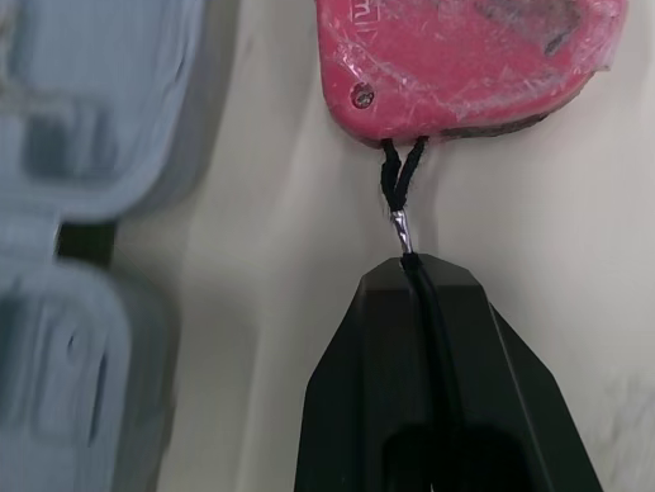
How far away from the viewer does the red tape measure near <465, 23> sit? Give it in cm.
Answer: 8.7 centimeters
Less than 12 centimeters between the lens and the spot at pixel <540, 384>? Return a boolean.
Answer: True
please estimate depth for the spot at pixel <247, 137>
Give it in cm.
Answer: 10.8 centimeters
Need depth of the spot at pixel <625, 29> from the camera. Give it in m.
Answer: 0.092 meters
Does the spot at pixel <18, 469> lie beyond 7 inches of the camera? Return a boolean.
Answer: False
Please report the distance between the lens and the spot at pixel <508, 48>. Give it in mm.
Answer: 86 millimeters
